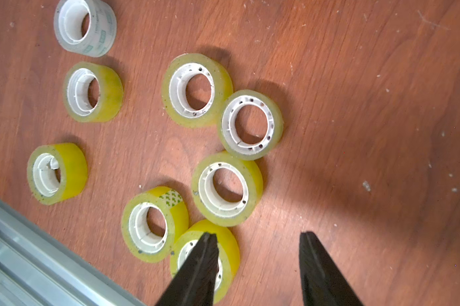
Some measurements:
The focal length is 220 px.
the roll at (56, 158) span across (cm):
5.1
